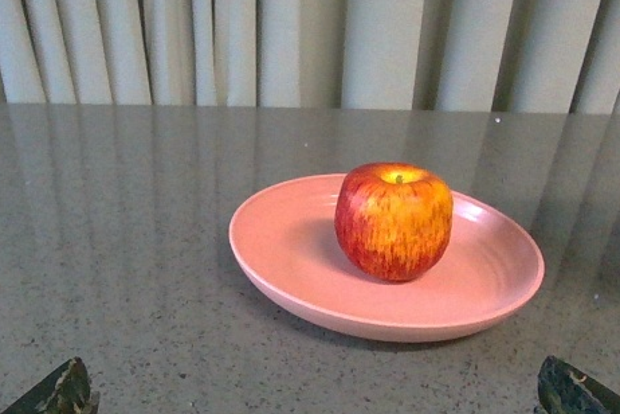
Tell me how far the end effector's fingertips are from the shallow pink plate at pixel [487, 274]. (Unit: m)
Answer:
0.274 m.
Tell me how far the end effector's fingertips are from the apple at pixel [395, 204]. (Unit: m)
Answer:
0.218 m.
